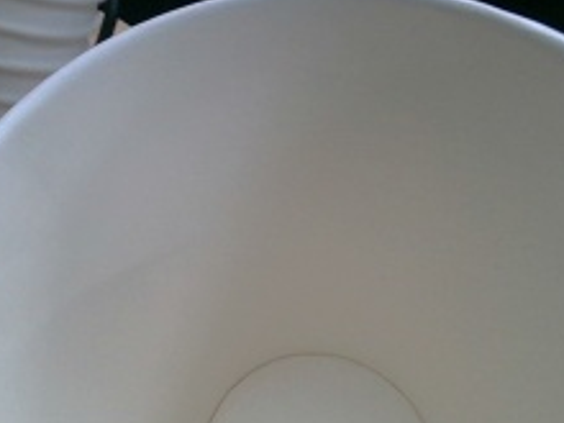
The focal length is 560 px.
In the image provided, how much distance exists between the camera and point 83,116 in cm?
8.6

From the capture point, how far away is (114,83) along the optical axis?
0.290 ft

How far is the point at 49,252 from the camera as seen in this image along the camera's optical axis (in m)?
0.086

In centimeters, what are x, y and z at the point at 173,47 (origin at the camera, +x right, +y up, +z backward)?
(-1.9, 2.8, -9.3)

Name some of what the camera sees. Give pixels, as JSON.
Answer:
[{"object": "paper cup", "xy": [342, 303]}]

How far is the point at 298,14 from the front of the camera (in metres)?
0.095

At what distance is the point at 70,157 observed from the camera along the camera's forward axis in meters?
0.086

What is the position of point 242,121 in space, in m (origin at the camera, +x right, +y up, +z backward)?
(-0.008, 0.016, -0.103)

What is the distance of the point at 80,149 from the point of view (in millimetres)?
87

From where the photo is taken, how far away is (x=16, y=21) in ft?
0.649

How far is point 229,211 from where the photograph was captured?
0.371 feet
